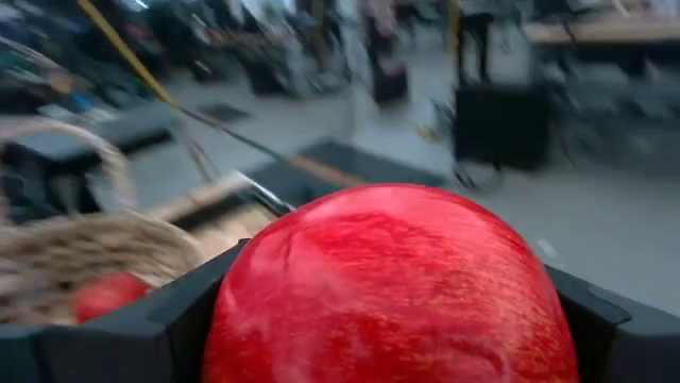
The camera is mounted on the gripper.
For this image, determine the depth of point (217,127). 166.8 in
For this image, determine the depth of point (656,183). 79.2 in
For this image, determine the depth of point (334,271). 2.4 in
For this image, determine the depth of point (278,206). 26.9 in
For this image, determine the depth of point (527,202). 79.7 in
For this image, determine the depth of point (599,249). 63.9 in
